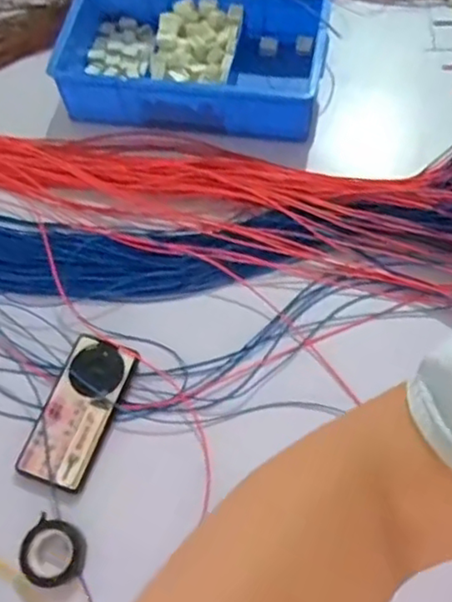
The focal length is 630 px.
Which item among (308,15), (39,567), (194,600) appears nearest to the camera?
(194,600)

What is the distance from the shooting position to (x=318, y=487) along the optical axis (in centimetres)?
24.6

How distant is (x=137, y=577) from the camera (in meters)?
0.603

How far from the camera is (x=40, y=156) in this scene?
81.5cm

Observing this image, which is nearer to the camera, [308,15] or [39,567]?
[39,567]

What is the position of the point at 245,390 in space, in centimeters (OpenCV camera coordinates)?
(2.1, 9.8, 68.4)

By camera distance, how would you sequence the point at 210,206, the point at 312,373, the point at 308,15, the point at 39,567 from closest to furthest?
the point at 39,567
the point at 312,373
the point at 210,206
the point at 308,15

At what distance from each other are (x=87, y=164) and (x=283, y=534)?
0.655 m

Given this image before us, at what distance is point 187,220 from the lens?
2.542 ft

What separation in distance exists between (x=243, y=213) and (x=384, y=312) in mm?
206

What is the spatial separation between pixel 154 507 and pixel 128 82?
51.2cm

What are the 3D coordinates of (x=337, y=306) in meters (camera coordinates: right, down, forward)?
(0.128, 0.006, 0.724)

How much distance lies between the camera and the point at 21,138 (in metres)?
0.846

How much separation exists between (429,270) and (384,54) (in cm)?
34.4

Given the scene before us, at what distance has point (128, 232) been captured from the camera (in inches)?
30.59

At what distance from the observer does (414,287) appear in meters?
0.716

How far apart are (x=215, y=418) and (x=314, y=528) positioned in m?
0.435

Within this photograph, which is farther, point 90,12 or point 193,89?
point 90,12

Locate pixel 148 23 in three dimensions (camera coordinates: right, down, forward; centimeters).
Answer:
(-10.6, -38.3, 90.1)

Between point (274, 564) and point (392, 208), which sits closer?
point (274, 564)

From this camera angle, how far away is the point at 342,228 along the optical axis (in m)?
0.747

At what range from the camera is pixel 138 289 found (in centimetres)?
74.6

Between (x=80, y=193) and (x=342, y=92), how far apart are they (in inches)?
15.41
